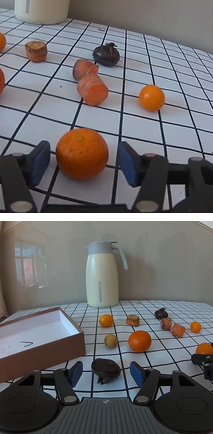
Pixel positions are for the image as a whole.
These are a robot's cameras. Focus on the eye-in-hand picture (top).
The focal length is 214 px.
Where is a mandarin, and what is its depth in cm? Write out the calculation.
Position in the image: (82, 153)
Opposite edges: (55, 154), (108, 154)
Size in pixels = 108 - 55 = 53 px
Actual size ~ 3.9 cm
Distance from the camera = focal length * actual size / size in pixels = 214 * 3.9 / 53 = 15.7 cm
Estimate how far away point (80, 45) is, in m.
0.398
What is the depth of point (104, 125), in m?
0.220
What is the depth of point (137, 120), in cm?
23.6
